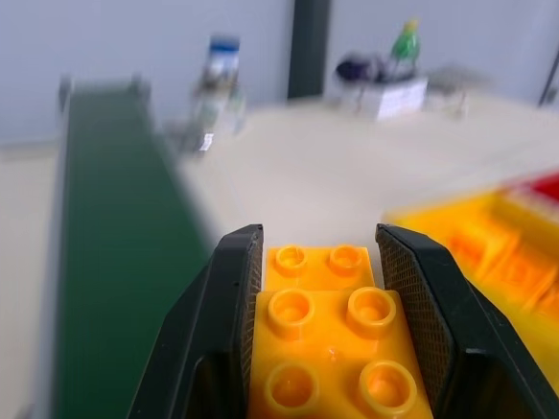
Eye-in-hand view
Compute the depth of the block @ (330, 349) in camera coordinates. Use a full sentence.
In camera coordinates, the block @ (330, 349) has a depth of 7.3 centimetres.
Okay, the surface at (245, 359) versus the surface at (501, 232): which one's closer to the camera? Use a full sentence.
Of the surface at (245, 359) and the surface at (501, 232), the shallower in depth is the surface at (245, 359).
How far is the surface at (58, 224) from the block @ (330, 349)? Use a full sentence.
Measured point to point, the surface at (58, 224) and the block @ (330, 349) are 20.7 centimetres apart.
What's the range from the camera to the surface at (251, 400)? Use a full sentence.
From the look of it, the surface at (251, 400) is 6.7 centimetres from the camera.
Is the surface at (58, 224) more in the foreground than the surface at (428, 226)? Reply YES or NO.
YES
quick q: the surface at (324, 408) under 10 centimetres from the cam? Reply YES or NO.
YES
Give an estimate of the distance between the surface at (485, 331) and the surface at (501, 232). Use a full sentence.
The real-world distance between the surface at (485, 331) and the surface at (501, 232) is approximately 25.1 centimetres.
